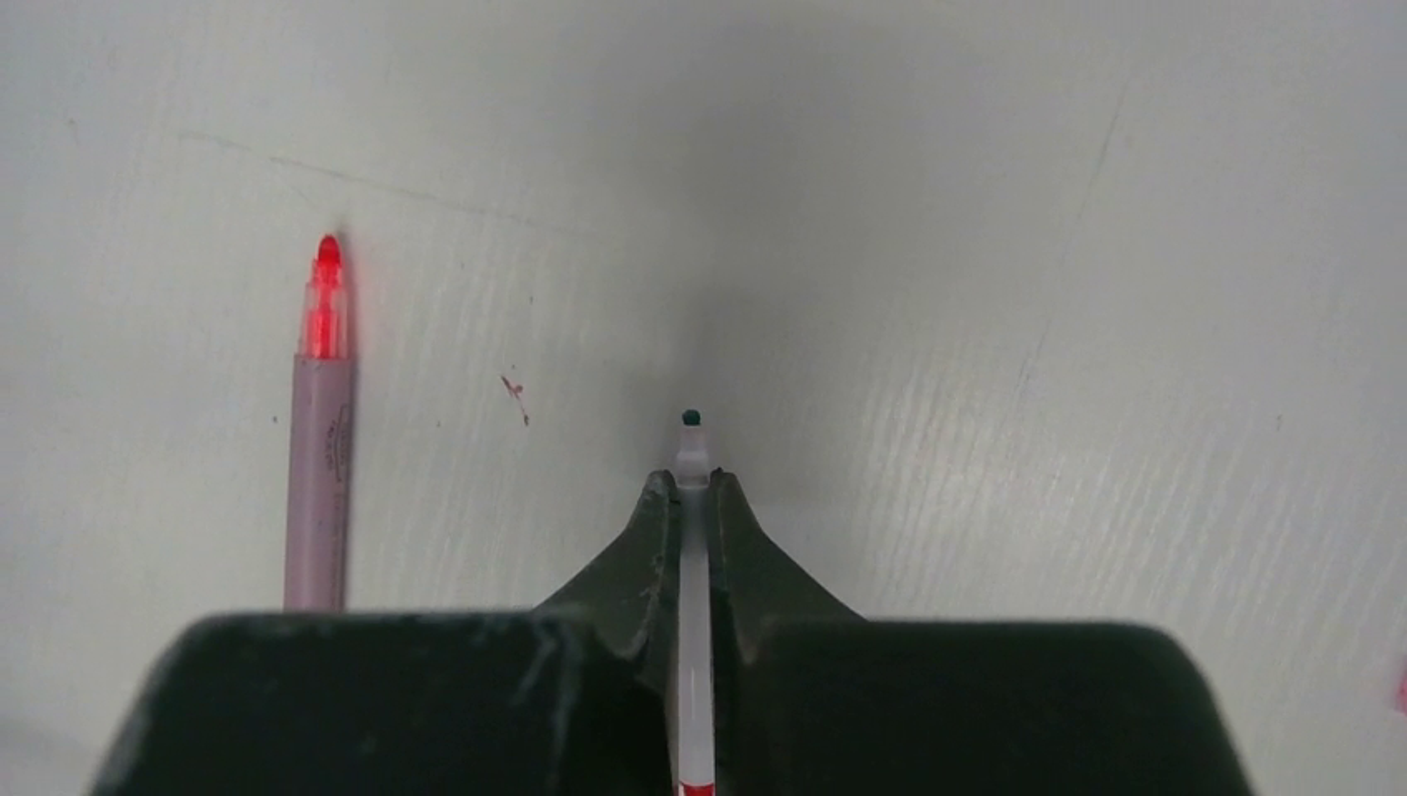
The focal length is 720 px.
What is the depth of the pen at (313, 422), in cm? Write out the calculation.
Real size ≈ 1.3 cm
Endpoints: (290, 422), (348, 424)
Apparent size = √((348 − 290)² + (424 − 422)²) = 58 px
Distance from the camera = focal length × real size ÷ apparent size = 720 × 1.3 ÷ 58 = 16.1 cm
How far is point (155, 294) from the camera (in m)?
0.162
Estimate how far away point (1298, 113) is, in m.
0.134
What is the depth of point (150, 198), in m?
0.159
